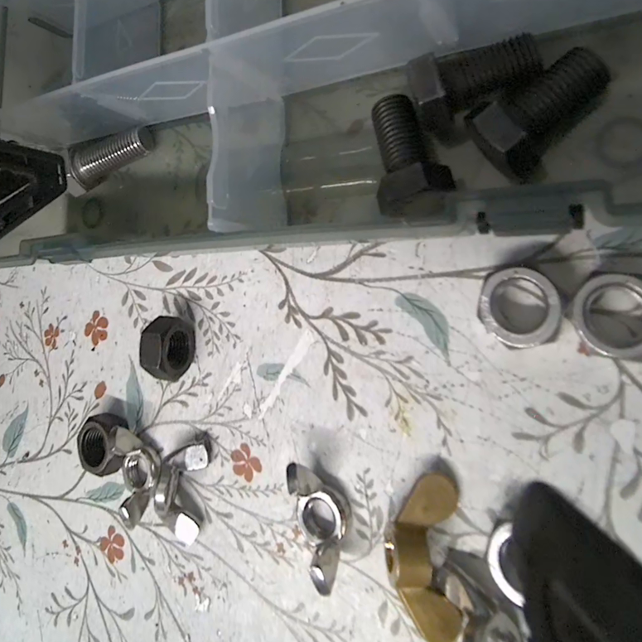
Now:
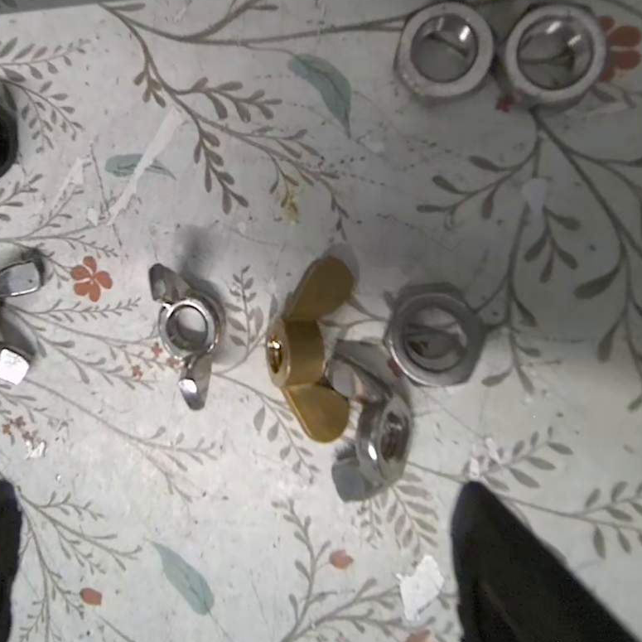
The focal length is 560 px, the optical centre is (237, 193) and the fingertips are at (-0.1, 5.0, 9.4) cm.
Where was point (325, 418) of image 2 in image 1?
[439, 623]
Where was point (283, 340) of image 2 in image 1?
[395, 543]
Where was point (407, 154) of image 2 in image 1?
[500, 385]
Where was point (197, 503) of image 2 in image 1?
out of view
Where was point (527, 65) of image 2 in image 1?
[600, 319]
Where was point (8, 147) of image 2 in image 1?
[188, 352]
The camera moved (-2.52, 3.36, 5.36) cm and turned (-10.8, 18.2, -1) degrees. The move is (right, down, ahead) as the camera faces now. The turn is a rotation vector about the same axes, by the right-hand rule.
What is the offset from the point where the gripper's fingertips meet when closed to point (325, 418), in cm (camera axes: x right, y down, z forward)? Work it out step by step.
In image 1: (439, 623)
Lens distortion: small
With the camera's turn undone = (439, 623) rotated by (10.8, -18.2, 1) degrees = (236, 459)
Shift in x = 236 - 325 = -89 px
Pixels from centre = 236 - 237 = -1 px
Depth = (focal length × move right - pixels from centre × move ahead) / shift = (560 × (-2.52) - (-1) × 5.36) / (-89) = (-1411.2 - (-5.36)) / (-89) = -1405.84 / (-89) = 15.8 cm
Right of the camera ≈ 2.5 cm
Down from the camera ≈ 5.9 cm
Offset = (right, down, depth) - fingertips = (2.5, 5.9, 15.8) - (-0.1, 5.0, 9.4) = (2.6, 0.9, 6.4) cm
Is that point where the fingertips would close? no
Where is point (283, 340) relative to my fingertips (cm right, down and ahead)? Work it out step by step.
In image 1: (395, 543)
Lens distortion: small
With the camera's turn undone = (395, 543) rotated by (10.8, -18.2, 1) degrees = (202, 402)
Shift in x = 202 - 283 = -81 px
Pixels from centre = 202 - 237 = -35 px
Depth = (focal length × move right - pixels from centre × move ahead) / shift = (560 × (-2.52) - (-35) × 5.36) / (-81) = (-1411.2 - (-187.6)) / (-81) = -1223.6 / (-81) = 15.1 cm
Right of the camera ≈ 1.2 cm
Down from the camera ≈ 3.7 cm
Offset = (right, down, depth) - fingertips = (1.2, 3.7, 15.1) - (-0.1, 5.0, 9.4) = (1.3, -1.3, 5.7) cm
Is that point where the fingertips would close? no
